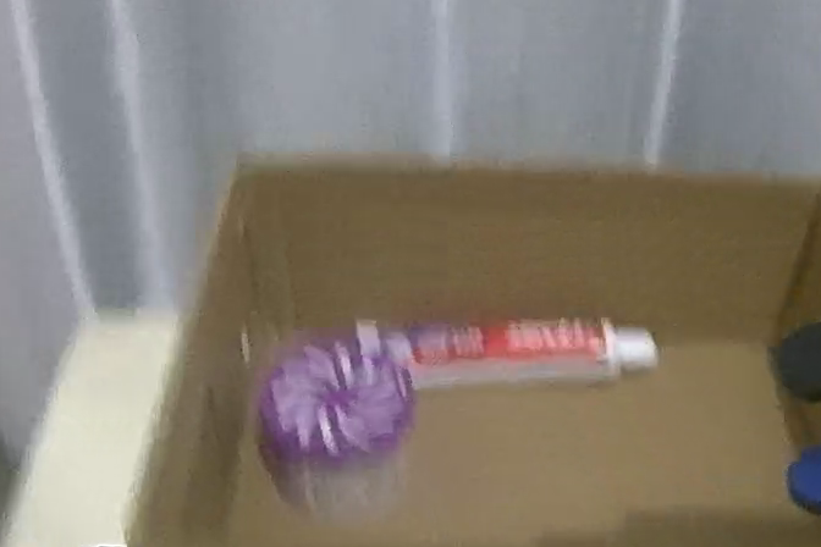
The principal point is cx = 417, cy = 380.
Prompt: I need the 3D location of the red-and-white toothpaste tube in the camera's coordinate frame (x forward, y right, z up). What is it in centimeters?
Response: (47.1, 7.3, 1.3)

